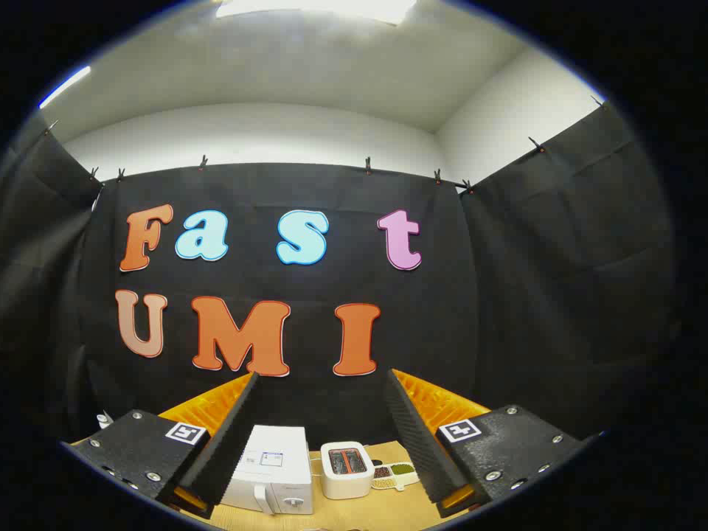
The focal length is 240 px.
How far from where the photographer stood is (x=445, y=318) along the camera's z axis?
844 millimetres

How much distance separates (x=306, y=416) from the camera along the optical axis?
2.110ft

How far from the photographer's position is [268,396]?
643 millimetres

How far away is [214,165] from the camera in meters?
0.88

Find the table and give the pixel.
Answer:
[360, 512]

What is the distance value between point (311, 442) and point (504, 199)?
53.03 inches

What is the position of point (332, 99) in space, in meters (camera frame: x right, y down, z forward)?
(-0.140, -2.024, 1.967)

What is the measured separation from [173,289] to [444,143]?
9.009 feet

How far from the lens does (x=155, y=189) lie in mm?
785

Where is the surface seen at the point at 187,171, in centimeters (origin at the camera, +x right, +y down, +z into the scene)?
(-74.6, -51.8, 84.3)

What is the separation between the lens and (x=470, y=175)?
6.152ft

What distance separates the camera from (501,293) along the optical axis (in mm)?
842

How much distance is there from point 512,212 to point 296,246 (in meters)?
0.90

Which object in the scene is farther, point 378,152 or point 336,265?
point 378,152

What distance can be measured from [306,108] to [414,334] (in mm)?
2599

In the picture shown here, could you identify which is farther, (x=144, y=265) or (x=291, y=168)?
(x=291, y=168)

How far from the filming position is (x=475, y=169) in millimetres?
1795
